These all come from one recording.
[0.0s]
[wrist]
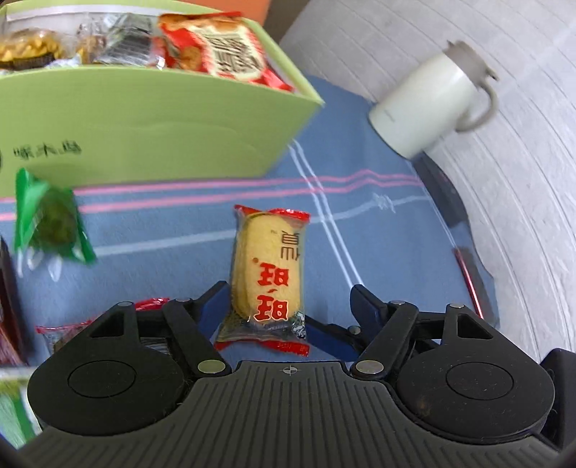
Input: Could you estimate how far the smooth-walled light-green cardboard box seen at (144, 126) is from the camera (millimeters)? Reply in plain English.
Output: Estimated at 126 mm.
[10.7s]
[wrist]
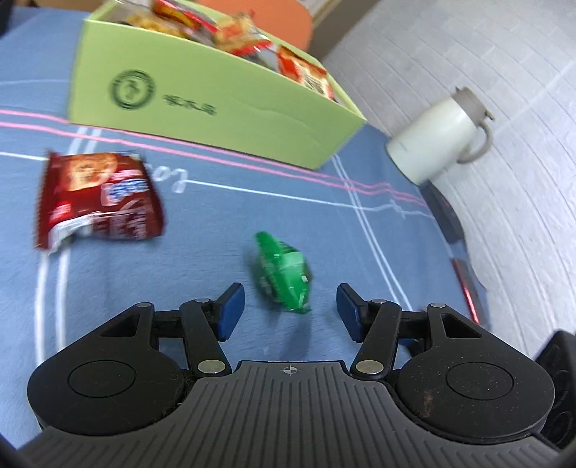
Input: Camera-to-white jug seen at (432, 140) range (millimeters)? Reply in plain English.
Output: Depth: 517 mm.
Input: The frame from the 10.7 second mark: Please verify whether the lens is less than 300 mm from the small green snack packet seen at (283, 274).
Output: Yes
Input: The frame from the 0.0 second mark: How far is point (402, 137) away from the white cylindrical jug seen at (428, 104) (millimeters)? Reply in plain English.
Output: About 84 mm.
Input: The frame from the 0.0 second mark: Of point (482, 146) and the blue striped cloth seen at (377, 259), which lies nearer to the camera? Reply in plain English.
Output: Should be the blue striped cloth seen at (377, 259).
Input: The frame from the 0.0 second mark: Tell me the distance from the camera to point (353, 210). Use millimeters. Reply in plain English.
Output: Depth: 294 mm.
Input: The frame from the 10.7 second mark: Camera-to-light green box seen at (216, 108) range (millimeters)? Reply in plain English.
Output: It's about 204 mm away.
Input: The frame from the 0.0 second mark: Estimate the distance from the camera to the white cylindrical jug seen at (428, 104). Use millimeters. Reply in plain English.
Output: That's 402 mm.
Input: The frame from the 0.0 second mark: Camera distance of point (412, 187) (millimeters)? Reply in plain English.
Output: Close to 438 mm.
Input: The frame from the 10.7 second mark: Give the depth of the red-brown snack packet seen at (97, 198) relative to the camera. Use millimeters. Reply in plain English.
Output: Depth: 119 mm.
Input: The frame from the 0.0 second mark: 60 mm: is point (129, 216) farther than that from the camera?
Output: Yes
